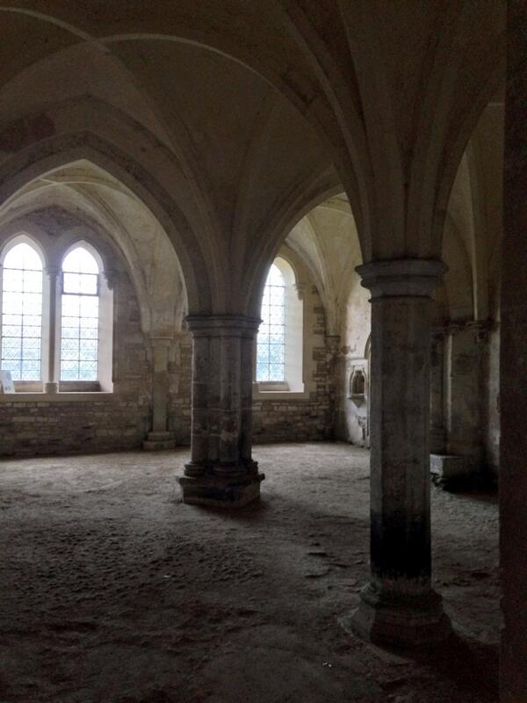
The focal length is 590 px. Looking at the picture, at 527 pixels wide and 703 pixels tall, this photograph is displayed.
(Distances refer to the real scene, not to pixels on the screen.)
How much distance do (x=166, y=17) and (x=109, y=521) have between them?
5367 mm

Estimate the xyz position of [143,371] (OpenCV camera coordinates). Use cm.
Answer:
(-273, 45, 1330)

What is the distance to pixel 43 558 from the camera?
560cm

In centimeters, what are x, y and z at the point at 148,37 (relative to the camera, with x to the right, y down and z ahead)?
(-103, -282, 525)

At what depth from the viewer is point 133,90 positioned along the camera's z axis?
6.34m

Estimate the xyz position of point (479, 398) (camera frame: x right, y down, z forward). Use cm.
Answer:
(336, 73, 912)

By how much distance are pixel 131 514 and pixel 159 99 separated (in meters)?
4.86

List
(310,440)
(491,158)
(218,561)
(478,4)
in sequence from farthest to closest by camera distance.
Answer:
(310,440) > (491,158) > (218,561) > (478,4)

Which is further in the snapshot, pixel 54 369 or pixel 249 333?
pixel 54 369

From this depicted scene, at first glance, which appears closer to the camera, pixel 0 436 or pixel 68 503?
pixel 68 503

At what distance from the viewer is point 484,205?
27.8 ft

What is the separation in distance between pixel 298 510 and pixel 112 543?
245 centimetres

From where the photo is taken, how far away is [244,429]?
26.3 ft

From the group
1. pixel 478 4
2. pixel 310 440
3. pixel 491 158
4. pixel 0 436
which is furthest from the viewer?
pixel 310 440

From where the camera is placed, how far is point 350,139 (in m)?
4.13

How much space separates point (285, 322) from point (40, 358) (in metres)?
5.90

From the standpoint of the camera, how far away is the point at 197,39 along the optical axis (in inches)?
201

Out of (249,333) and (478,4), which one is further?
(249,333)

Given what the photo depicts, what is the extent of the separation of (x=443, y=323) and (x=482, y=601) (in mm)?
5513

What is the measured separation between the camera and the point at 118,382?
13.0 m

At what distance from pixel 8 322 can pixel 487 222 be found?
9776 millimetres

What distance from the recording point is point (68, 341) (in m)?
13.1

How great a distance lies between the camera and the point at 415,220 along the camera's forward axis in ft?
13.3
